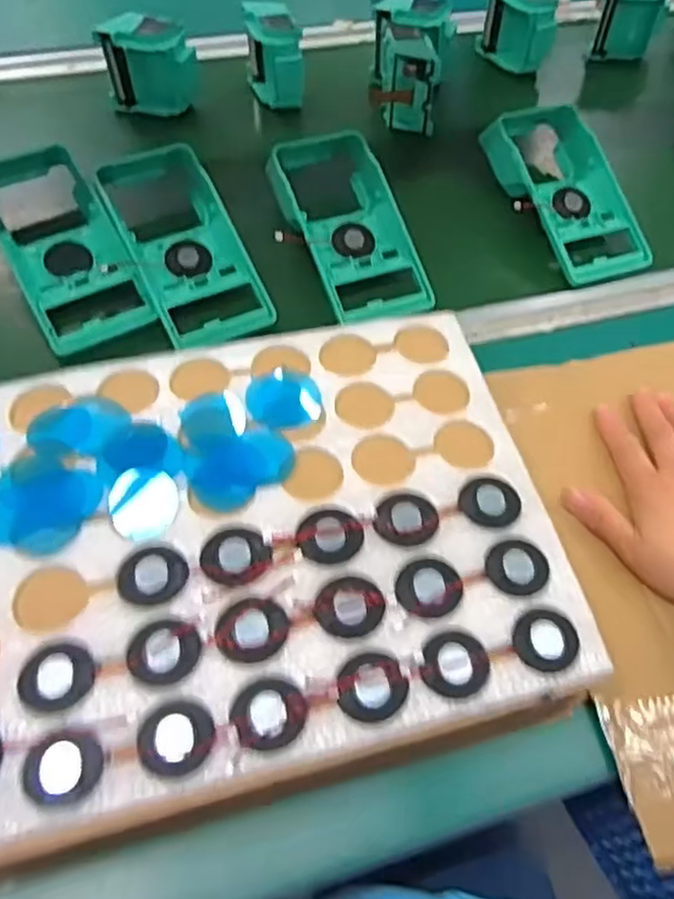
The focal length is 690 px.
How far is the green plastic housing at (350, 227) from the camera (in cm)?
55.8
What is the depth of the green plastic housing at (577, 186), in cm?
60.7
